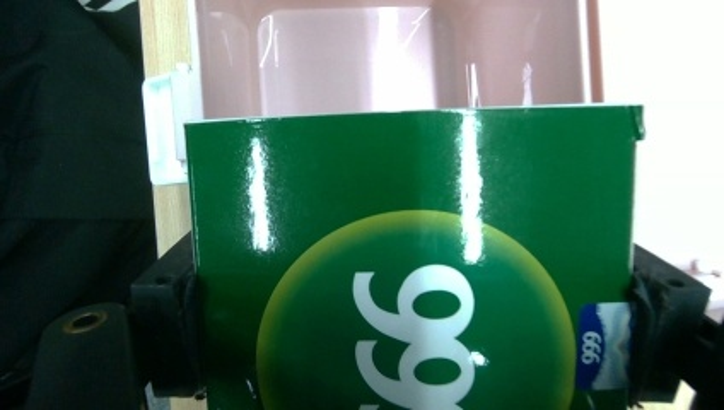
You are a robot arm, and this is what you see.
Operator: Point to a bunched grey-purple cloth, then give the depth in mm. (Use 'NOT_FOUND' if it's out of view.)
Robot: NOT_FOUND
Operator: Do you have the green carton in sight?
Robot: Yes
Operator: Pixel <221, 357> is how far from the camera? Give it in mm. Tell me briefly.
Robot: Roughly 72mm from the viewpoint.
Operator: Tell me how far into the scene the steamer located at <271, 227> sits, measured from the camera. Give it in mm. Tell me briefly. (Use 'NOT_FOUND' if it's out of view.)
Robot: NOT_FOUND
